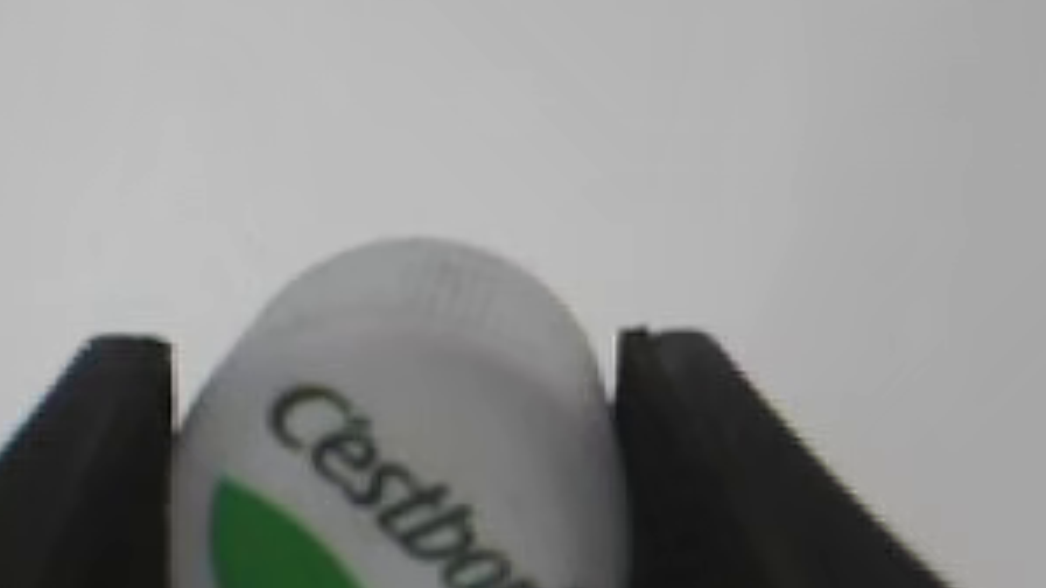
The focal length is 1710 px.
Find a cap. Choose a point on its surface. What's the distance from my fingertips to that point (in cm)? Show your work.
Where the fingertips would meet: at (401, 464), depth ≈ 12.1 cm
Cap: at (400, 502), depth ≈ 10.7 cm
Forward = object depth - fingertip depth = 10.7 - 12.1 = -1.4 cm
Right of the fingertips ≈ 0.0 cm
Down from the fingertips ≈ -0.1 cm
Straight-line distance = √(forward² + right² + down²) = √((-1.4)² + 0.0² + (-0.1)²) = 1.4 cm
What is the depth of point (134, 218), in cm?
29.5
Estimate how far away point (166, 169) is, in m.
0.293
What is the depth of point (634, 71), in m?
0.283
